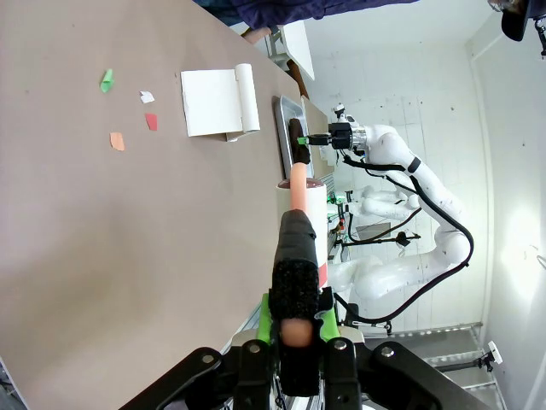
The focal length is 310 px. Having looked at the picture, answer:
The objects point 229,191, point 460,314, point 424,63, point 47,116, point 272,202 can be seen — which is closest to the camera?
point 47,116

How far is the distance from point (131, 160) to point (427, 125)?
3.89 metres

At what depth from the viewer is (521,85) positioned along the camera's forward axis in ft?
6.96

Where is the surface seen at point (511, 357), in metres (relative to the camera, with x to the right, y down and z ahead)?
(2.678, 1.660, 2.453)

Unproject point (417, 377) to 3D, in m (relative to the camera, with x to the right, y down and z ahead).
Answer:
(0.044, 0.052, 0.079)

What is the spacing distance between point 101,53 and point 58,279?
24.0 centimetres

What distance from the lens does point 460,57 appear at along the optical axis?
122.04 inches

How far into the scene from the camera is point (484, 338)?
3.34 m

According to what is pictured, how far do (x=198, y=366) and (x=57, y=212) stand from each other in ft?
0.73

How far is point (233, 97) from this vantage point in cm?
46.0

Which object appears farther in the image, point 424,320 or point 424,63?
point 424,320

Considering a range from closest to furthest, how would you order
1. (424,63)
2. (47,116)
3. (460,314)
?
(47,116) → (424,63) → (460,314)

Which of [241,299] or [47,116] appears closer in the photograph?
[47,116]

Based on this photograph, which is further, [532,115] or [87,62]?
[532,115]

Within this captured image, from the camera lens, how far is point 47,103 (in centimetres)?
21.6

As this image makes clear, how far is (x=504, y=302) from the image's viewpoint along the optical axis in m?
2.85

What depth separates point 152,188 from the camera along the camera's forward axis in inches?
14.15

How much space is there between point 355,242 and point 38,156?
2.60 m

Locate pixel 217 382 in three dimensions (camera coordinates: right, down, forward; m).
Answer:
(-0.018, 0.057, 0.090)

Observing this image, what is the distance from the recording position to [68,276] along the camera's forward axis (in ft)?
0.76

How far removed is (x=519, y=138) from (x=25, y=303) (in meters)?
3.58

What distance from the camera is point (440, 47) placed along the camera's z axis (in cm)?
316.5

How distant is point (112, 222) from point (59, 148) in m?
0.10
